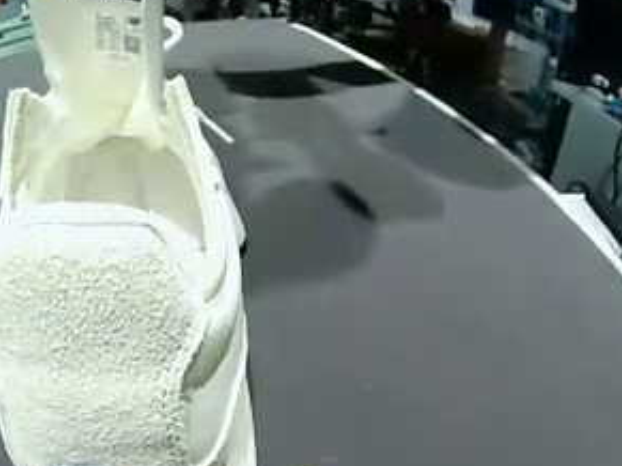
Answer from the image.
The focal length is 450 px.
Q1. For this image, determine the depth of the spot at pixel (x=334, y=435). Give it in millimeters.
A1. about 175mm

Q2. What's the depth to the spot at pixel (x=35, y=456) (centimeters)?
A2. about 7.6cm

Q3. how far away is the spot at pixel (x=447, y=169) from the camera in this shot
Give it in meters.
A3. about 0.392m

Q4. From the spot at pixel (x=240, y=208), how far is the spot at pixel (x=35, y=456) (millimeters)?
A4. about 230mm

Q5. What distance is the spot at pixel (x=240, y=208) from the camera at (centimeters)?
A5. about 29.7cm

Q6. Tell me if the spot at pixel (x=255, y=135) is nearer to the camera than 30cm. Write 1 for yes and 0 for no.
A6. 0

